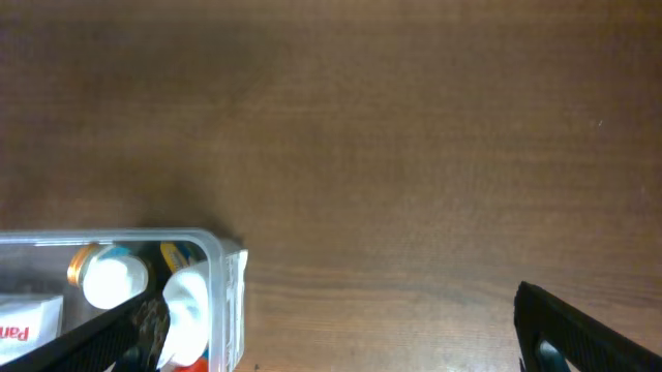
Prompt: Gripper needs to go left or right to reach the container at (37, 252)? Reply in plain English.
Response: For alignment with the container at (37, 252), the direction of travel is left.

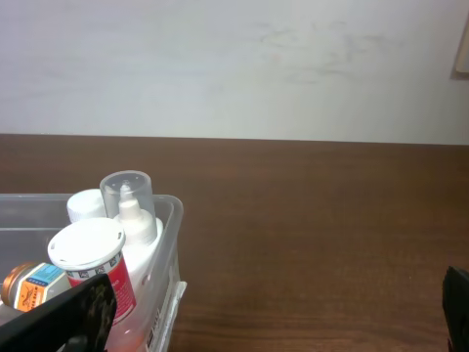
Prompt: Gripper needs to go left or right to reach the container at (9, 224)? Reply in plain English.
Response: For alignment with the container at (9, 224), the direction of travel is left.

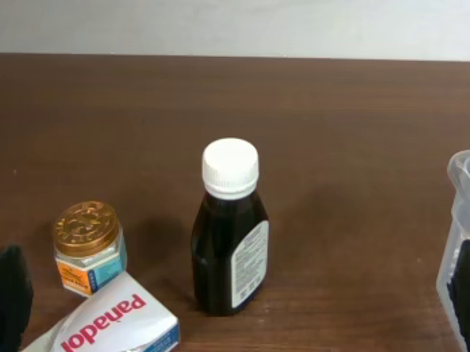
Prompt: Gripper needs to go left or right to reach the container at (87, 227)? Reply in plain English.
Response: For alignment with the container at (87, 227), the direction of travel is left.

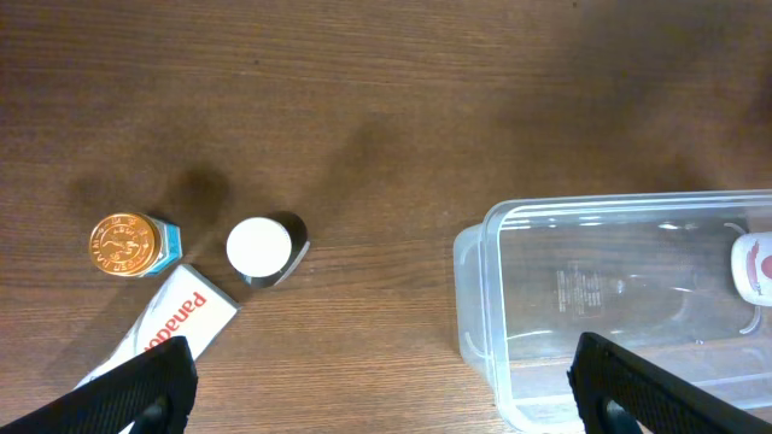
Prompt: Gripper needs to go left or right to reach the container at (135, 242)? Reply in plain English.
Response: For alignment with the container at (135, 242), the direction of travel is left.

